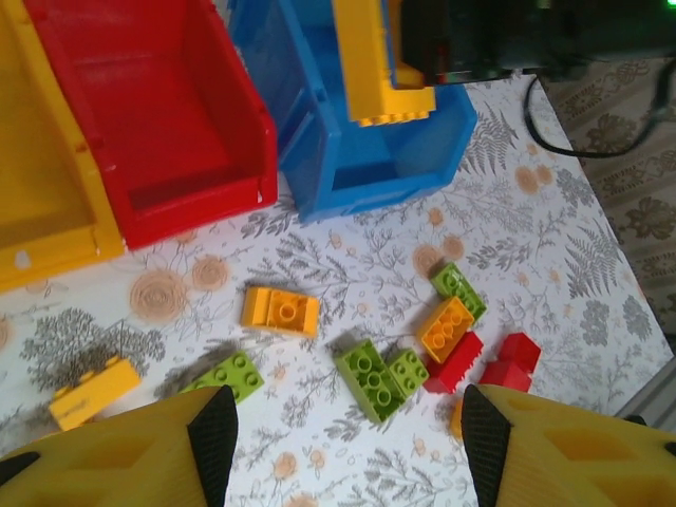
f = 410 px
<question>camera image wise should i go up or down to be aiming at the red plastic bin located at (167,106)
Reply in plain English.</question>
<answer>Up, in the image.</answer>
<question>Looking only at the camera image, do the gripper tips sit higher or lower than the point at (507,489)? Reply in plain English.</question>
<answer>The gripper tips are higher in the camera image.</answer>
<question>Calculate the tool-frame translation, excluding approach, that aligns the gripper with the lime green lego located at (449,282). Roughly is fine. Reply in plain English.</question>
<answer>You'd move 0.11 meters right and 0.14 meters down.</answer>
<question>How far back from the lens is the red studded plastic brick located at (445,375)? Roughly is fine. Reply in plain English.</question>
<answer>0.37 meters from the camera.</answer>
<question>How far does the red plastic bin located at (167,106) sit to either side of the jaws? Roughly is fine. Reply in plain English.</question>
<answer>Close to 0.15 meters left.</answer>
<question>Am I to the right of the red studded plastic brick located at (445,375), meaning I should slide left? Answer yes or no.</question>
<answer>no</answer>
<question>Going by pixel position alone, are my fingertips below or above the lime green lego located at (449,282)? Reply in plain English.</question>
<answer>The fingertips appear below the lime green lego located at (449,282) in the picture.</answer>
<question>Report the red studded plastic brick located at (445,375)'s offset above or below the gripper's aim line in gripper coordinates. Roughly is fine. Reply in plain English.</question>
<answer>It's 0.19 meters down.</answer>
